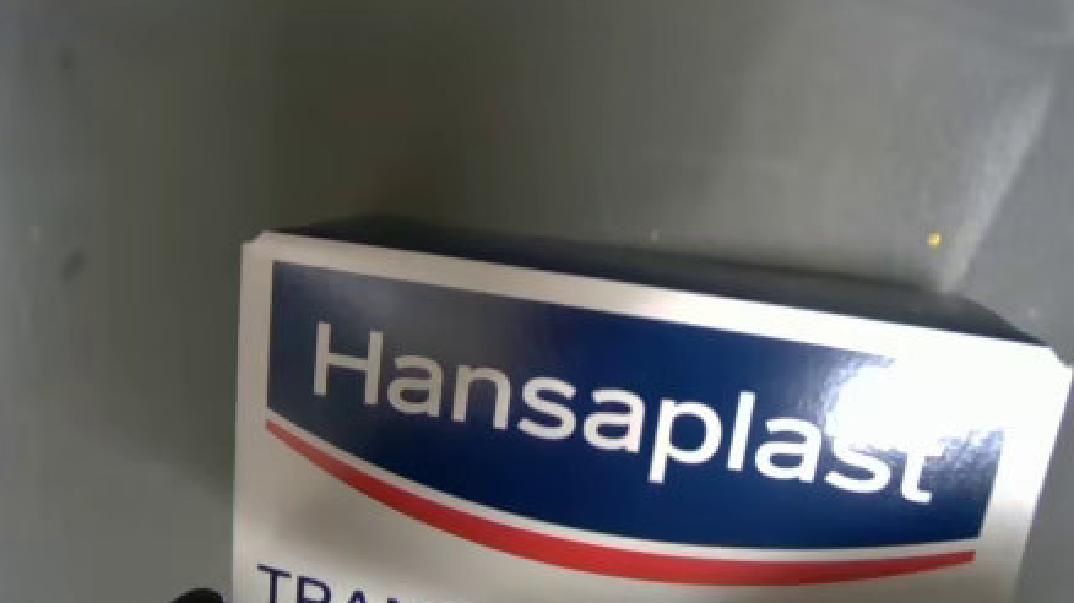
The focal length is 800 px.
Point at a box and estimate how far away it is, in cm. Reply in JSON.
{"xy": [643, 479], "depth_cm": 7.0}
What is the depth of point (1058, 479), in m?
0.099
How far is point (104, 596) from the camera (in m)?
0.119
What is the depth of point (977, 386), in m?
0.067
